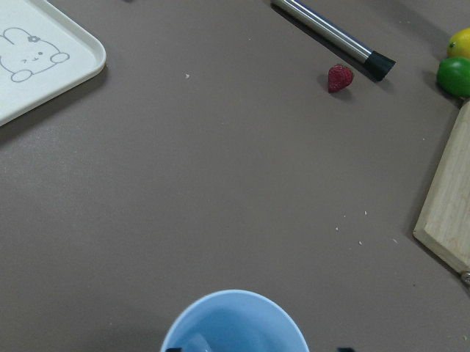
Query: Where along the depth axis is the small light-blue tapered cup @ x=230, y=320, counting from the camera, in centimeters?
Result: Approximately 20.5 cm.
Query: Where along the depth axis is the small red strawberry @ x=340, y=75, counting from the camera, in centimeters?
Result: Approximately 42.9 cm.
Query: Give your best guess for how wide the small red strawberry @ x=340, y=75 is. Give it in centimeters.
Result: Approximately 3.0 cm.
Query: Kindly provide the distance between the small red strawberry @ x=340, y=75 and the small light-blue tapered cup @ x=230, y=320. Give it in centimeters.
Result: Approximately 33.9 cm.
